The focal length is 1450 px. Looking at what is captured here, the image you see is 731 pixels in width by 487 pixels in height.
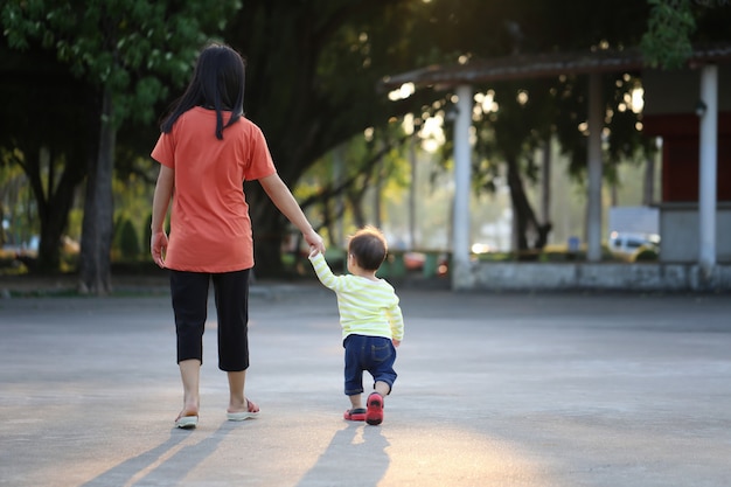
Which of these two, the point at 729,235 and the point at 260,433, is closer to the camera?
the point at 260,433

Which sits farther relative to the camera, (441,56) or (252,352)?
(441,56)

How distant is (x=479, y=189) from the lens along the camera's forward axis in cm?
4138

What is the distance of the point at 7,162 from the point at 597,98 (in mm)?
16764

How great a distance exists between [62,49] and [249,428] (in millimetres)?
14591

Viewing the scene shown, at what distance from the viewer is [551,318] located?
60.1ft

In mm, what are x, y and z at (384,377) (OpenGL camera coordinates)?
(105, -733, -7941)

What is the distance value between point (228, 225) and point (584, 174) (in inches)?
1341

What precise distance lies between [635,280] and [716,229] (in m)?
1.99

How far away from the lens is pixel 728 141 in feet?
87.8

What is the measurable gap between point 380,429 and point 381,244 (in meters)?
1.04

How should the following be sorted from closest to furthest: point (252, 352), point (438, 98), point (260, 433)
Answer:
1. point (260, 433)
2. point (252, 352)
3. point (438, 98)

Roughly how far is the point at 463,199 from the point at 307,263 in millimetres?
11833

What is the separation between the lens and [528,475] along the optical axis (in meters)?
6.07

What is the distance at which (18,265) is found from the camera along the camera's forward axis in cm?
4319

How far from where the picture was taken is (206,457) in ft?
21.3

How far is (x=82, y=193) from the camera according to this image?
164ft

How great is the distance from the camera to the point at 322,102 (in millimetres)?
30953

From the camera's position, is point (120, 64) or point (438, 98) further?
point (438, 98)

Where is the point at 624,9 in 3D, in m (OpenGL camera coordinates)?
(5.34, 4.83, -30.05)

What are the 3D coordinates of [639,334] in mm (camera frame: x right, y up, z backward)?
(2870, -955, -15242)

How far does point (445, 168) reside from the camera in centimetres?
4059

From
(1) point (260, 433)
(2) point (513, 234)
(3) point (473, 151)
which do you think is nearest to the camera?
(1) point (260, 433)
